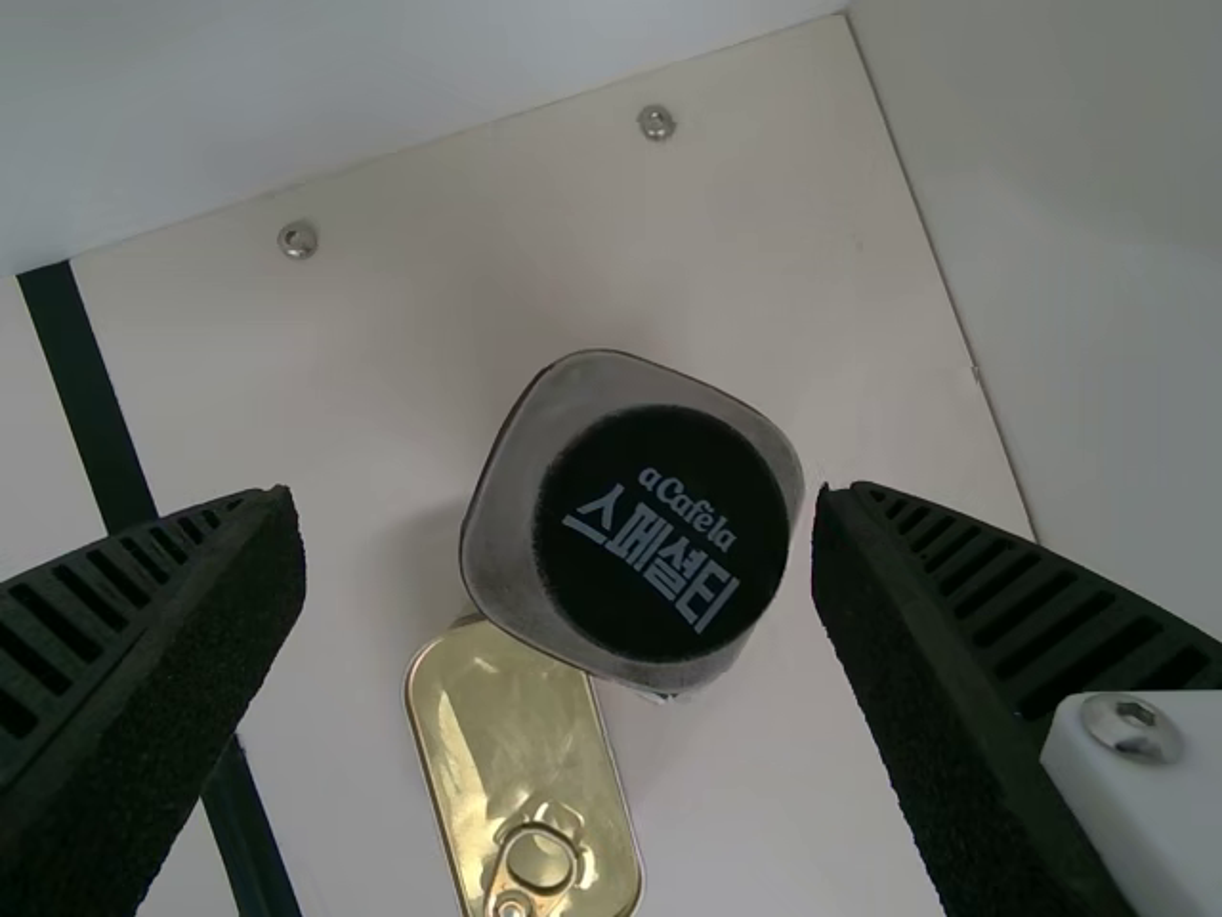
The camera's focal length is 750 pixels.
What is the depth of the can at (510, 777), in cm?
22.2
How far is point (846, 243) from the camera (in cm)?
28.4
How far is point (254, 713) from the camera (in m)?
0.264
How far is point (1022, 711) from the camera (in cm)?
7.0
